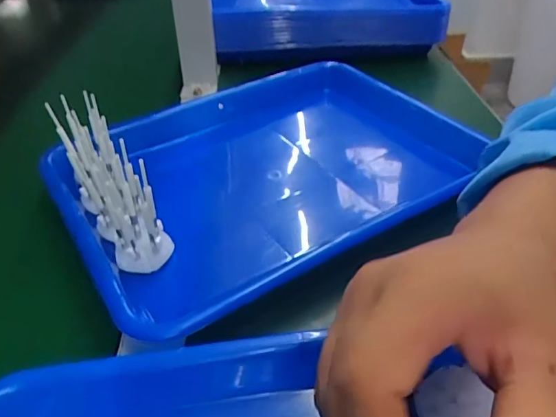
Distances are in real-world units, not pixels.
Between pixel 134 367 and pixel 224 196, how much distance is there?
18.8 centimetres

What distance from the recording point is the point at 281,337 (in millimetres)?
252

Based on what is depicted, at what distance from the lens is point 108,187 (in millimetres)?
340

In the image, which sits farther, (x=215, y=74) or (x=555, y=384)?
(x=215, y=74)

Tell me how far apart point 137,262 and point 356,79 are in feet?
1.049

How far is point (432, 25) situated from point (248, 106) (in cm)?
27.5

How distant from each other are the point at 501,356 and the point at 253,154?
12.44 inches

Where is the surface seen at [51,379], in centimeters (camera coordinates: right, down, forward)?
(-11.3, 8.5, 23.8)

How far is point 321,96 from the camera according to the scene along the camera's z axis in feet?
1.749

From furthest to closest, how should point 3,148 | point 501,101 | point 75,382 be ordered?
point 501,101, point 3,148, point 75,382

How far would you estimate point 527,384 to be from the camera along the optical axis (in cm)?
16.5

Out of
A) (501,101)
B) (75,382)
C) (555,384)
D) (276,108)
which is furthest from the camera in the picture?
(501,101)

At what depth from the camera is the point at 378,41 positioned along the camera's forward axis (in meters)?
0.603

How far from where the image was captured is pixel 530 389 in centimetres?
16.4

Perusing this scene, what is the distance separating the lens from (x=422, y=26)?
58.9 cm

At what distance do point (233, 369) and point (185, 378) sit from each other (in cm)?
2.5

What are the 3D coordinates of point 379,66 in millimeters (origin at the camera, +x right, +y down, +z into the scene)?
(139, -194, 652)

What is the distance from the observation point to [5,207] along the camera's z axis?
77.8 centimetres

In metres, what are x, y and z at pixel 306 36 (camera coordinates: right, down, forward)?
(0.035, -0.213, 0.590)

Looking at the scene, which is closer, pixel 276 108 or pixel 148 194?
pixel 148 194

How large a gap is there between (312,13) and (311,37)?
0.102 feet

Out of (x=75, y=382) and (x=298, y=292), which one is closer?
(x=75, y=382)

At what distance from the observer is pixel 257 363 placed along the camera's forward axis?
250 mm
